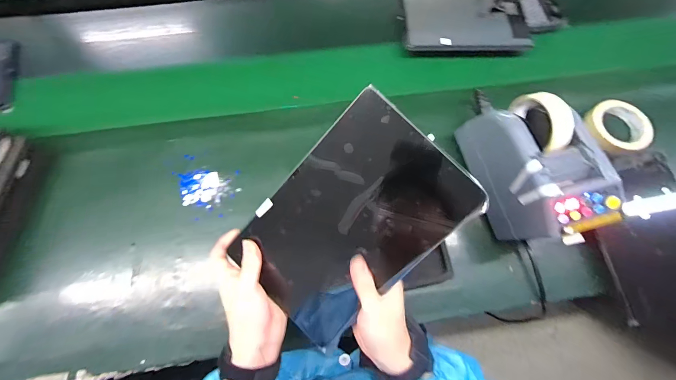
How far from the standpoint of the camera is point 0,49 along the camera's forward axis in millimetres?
594

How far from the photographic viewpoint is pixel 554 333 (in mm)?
1076

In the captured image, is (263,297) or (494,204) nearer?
(263,297)

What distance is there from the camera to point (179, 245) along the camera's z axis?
490mm

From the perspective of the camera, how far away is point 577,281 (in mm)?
488

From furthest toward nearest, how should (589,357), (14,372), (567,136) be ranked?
(589,357), (14,372), (567,136)

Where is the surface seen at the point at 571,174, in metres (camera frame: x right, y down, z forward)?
(0.305, -0.020, 0.403)

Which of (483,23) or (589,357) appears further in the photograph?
(589,357)

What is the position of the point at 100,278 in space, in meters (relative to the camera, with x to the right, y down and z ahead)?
(-0.359, 0.134, 0.467)

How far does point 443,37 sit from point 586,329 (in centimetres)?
108.7

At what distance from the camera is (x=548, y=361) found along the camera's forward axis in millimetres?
1072

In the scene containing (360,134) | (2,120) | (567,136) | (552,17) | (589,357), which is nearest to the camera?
(360,134)

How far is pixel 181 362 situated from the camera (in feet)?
1.45

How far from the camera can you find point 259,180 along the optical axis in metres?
0.52

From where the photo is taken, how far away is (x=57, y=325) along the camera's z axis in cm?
44.8

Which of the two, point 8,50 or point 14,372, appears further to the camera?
point 8,50

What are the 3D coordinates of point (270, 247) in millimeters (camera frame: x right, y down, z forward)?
(-79, 67, 360)

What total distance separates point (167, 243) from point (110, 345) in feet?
0.51

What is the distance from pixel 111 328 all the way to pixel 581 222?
0.66 meters

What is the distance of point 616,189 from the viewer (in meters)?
0.39

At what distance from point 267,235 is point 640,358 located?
4.538ft

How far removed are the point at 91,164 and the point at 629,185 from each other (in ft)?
5.15

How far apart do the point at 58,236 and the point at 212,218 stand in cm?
23.5
